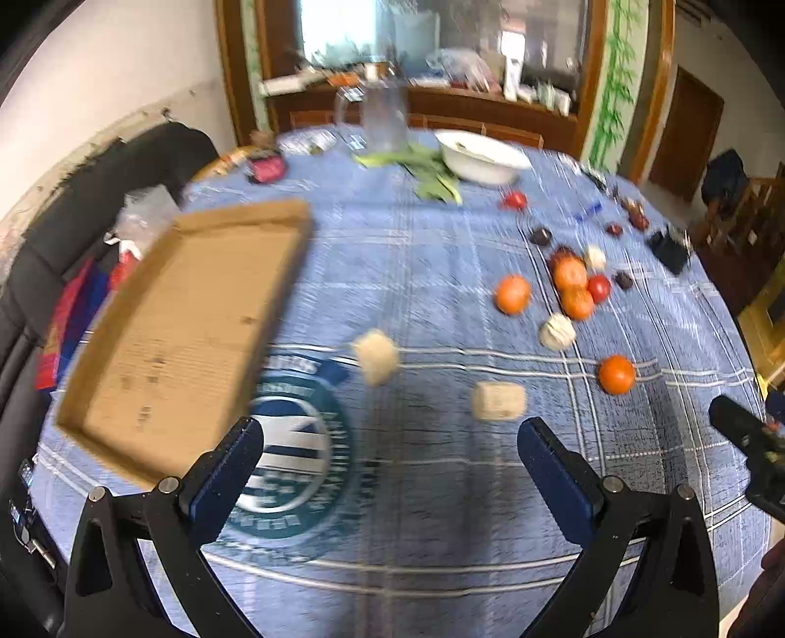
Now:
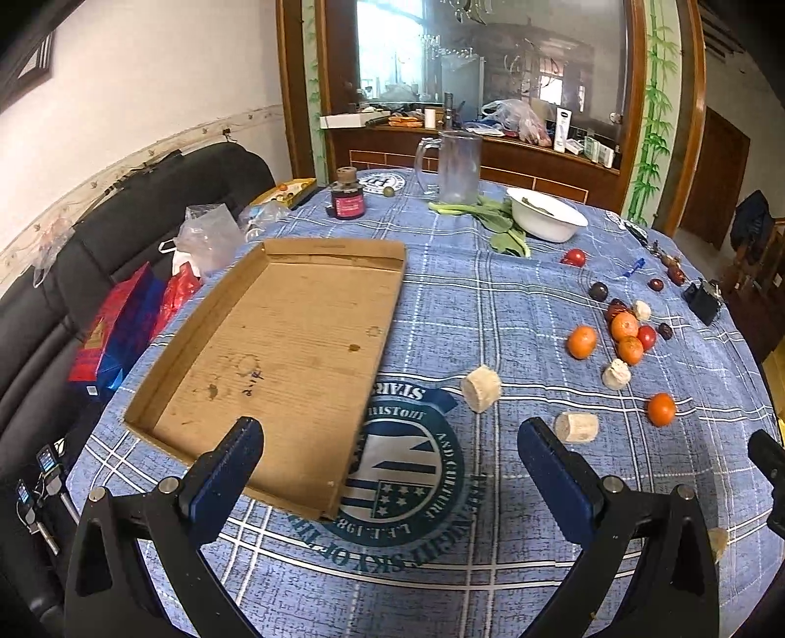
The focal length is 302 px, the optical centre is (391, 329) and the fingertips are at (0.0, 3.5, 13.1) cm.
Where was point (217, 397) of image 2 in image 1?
[128, 387]
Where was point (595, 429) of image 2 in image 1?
[523, 402]
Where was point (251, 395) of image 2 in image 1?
[155, 382]
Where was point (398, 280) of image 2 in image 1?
[299, 241]
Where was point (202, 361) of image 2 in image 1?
[118, 352]
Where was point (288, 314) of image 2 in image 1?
[193, 292]
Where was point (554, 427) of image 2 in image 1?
[471, 402]
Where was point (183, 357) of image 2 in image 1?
[102, 351]
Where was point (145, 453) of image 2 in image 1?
[79, 452]
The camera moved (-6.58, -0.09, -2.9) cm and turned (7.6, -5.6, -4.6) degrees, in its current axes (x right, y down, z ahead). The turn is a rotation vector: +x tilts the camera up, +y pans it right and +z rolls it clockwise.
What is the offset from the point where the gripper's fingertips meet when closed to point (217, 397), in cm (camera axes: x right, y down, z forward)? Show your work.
Same point in image 1: (128, 387)
Lens distortion: too large to triangulate
Estimated depth: about 23.9 cm
Right of the camera: about -15.9 cm
Down from the camera: about 6.2 cm
From the fingertips = (right, down, depth) - fingertips = (-15.9, 6.2, 23.9) - (0.0, 3.5, 13.1) = (-15.9, 2.7, 10.8) cm
Would the fingertips close on that exact spot? no
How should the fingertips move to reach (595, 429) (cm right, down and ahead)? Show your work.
Same point in image 1: (523, 402)
Lens distortion: too large to triangulate
Estimated depth: about 18.8 cm
Right of the camera: about 16.1 cm
Down from the camera: about 7.8 cm
From the fingertips = (right, down, depth) - fingertips = (16.1, 7.8, 18.8) - (0.0, 3.5, 13.1) = (16.1, 4.3, 5.7) cm
Would the fingertips close on that exact spot? no
